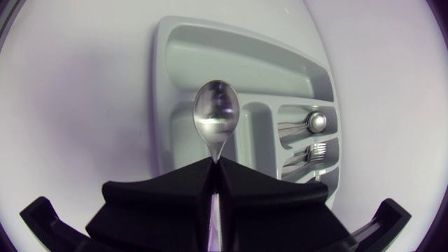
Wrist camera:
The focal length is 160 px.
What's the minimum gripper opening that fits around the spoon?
0.027m.
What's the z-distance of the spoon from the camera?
0.092m.
